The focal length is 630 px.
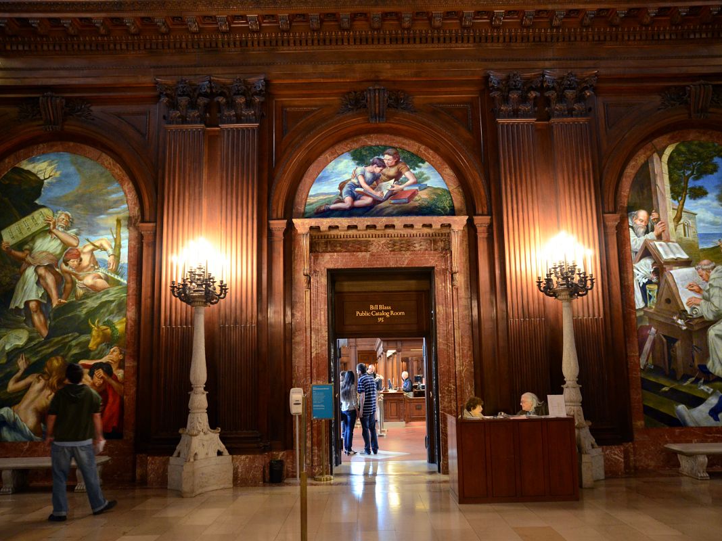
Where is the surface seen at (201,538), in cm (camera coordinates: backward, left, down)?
(-637, 160, 270)

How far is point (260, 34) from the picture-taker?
36.4 feet

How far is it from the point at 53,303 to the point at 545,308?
8.39 m

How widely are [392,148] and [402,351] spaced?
1241cm

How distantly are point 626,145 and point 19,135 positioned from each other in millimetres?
10780

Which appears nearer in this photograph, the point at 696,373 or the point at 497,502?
the point at 497,502

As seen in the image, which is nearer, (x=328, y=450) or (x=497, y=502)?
(x=497, y=502)

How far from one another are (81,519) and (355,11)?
28.1 ft

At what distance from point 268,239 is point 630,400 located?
6.71 m

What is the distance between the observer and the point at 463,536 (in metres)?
6.20

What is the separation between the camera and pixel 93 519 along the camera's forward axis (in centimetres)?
746

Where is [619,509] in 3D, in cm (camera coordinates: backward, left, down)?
(-735, -304, 281)

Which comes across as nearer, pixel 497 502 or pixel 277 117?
pixel 497 502

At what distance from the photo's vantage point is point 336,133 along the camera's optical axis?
11.3 metres

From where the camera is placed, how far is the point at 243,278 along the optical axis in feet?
34.6

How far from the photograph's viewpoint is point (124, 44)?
36.6 ft

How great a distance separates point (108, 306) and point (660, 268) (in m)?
9.58

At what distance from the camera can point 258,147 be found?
1106cm

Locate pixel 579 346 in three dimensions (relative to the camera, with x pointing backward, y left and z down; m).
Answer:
(-10.16, -3.55, 1.24)

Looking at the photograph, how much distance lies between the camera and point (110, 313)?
1092 cm

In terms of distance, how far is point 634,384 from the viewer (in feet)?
34.4
